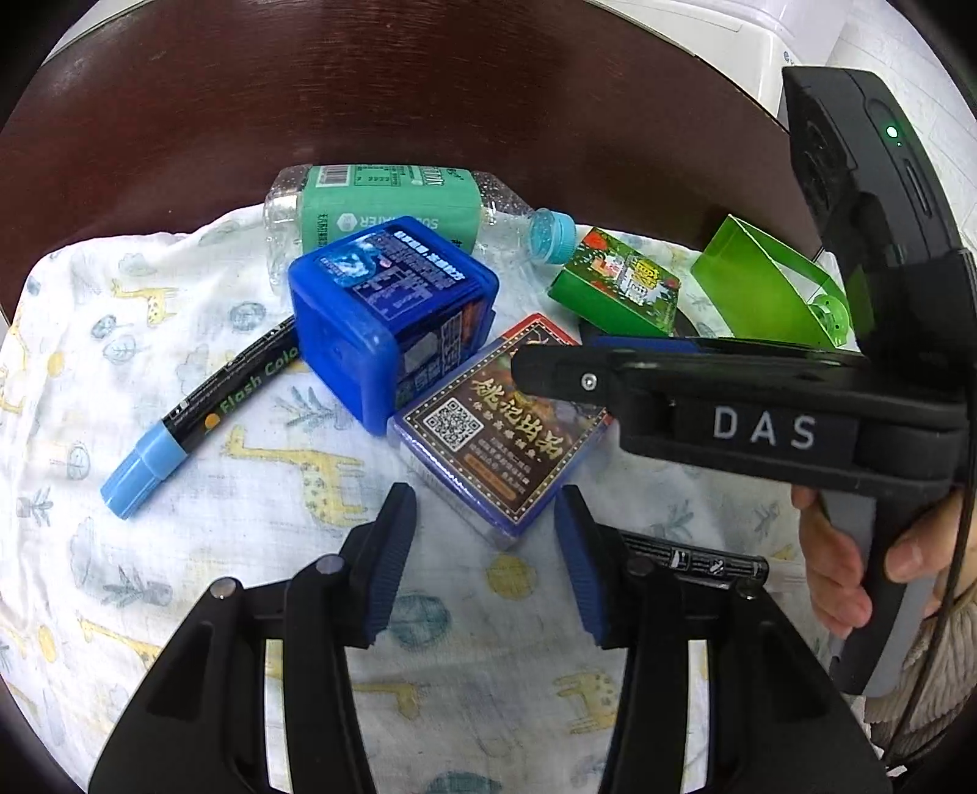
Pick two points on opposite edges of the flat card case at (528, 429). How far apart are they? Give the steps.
Actual size ≈ 5.3 cm
Edge pixels: (459, 368), (572, 468)
Size in the image = √((572 - 459)² + (468 - 368)²) = 151 px
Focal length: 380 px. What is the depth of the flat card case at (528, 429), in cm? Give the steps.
Depth = focal length · actual size / size in the image = 380 · 5.3 / 151 = 13.3 cm
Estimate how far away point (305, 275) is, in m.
0.098
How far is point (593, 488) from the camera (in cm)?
14.1
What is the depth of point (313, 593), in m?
0.065
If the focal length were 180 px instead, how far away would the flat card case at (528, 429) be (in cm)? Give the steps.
Depth = focal length · actual size / size in the image = 180 · 5.3 / 151 = 6.3 cm
